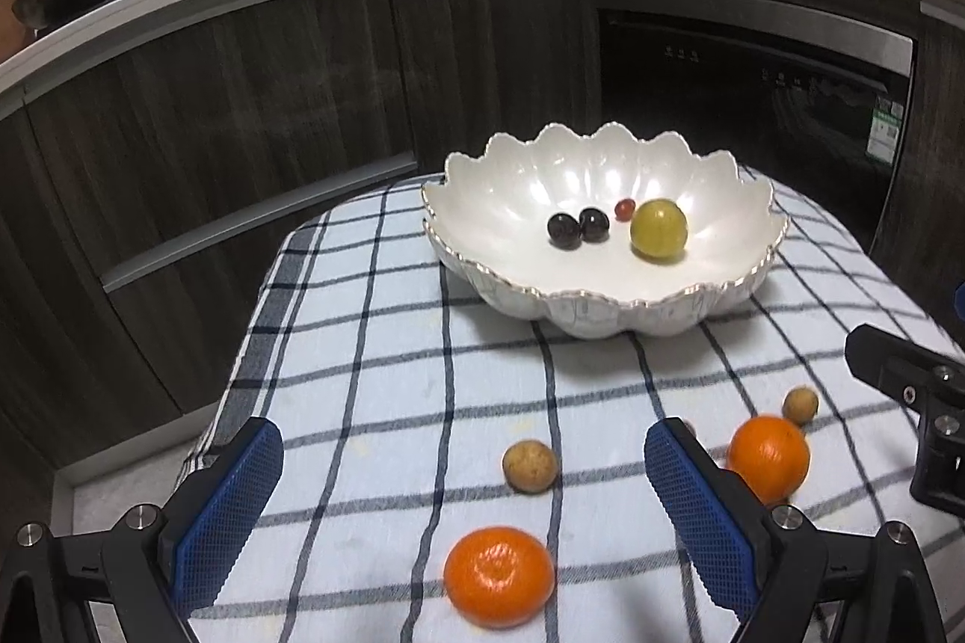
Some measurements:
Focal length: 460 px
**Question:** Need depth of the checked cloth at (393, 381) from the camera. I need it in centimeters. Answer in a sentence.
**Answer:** In camera coordinates, the checked cloth at (393, 381) has a depth of 28.5 cm.

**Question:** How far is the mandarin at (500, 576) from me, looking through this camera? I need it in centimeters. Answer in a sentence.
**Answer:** In camera coordinates, the mandarin at (500, 576) has a depth of 15.1 cm.

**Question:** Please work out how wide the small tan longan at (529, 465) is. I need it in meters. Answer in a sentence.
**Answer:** A gripper closing on the small tan longan at (529, 465) needs an opening of about 0.028 m.

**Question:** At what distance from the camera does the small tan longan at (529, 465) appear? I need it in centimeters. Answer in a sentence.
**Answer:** The camera is separated from the small tan longan at (529, 465) by 20.7 cm.

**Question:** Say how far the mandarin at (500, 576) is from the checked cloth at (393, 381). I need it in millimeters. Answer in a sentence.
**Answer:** The checked cloth at (393, 381) lies at a distance from the mandarin at (500, 576) of about 155 mm.

